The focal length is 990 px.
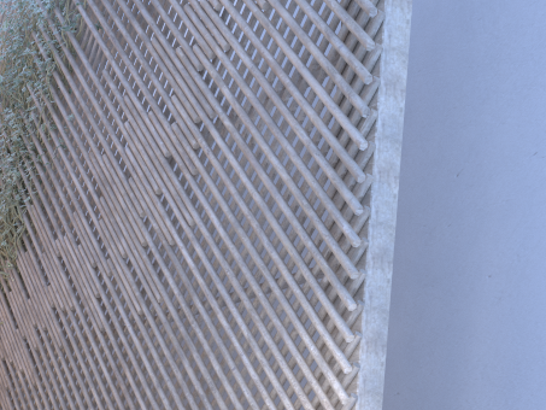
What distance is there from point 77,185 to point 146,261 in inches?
40.2

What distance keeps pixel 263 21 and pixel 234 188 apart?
0.63 m

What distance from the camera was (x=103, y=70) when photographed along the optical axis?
5.97 m

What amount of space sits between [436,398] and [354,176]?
1384 millimetres

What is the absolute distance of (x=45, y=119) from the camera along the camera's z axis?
257 inches

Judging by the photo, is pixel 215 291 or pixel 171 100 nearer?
pixel 215 291

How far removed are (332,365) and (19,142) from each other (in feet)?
11.7

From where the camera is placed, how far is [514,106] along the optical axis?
16.2 feet

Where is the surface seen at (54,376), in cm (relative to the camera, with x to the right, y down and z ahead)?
(-127, 92, 593)

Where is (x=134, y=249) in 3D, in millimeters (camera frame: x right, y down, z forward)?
(-691, 195, 5331)

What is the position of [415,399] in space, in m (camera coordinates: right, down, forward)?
(0.71, 0.90, 5.02)

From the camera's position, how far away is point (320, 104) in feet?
14.4

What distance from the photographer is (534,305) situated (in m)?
4.49

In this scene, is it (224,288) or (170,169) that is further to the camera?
(170,169)

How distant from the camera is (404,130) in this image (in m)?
5.62

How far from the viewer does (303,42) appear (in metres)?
4.46

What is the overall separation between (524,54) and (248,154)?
1254mm

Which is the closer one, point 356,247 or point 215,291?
point 356,247

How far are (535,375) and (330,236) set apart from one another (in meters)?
1.10

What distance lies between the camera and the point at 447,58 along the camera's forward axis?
5.44 m

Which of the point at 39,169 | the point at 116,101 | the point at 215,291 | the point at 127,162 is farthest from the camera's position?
the point at 39,169

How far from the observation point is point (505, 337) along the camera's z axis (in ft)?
15.0

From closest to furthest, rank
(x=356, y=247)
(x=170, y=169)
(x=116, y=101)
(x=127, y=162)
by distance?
(x=356, y=247), (x=170, y=169), (x=127, y=162), (x=116, y=101)
